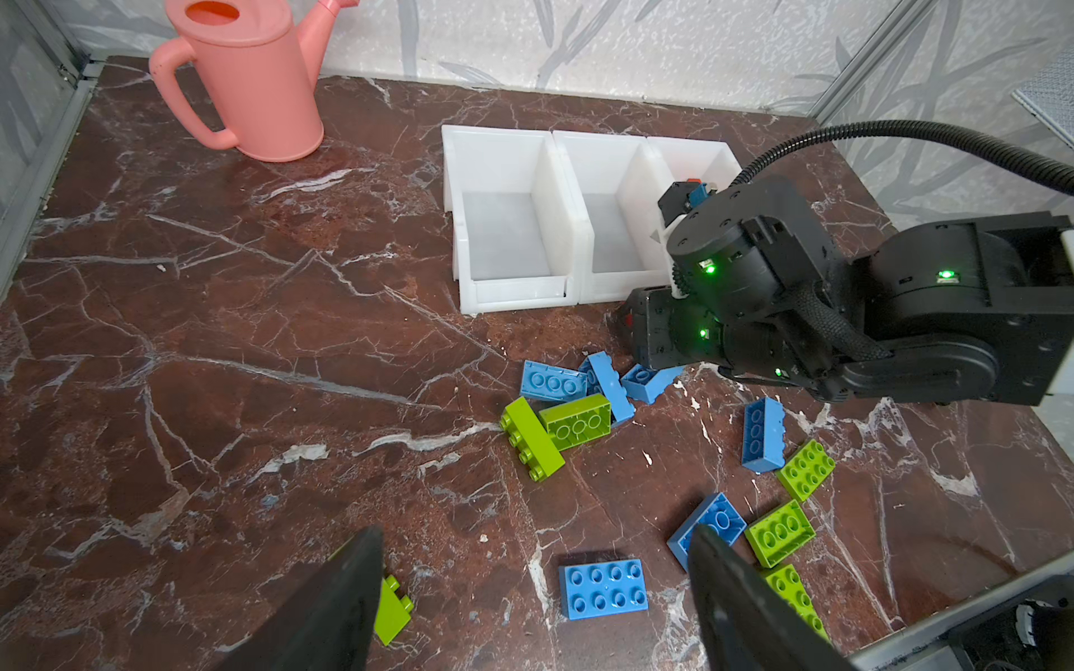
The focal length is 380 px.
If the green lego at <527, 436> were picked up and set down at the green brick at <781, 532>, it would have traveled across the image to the right.
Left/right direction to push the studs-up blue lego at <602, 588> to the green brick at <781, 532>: right.
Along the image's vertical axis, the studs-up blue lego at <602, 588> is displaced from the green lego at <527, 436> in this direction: down.
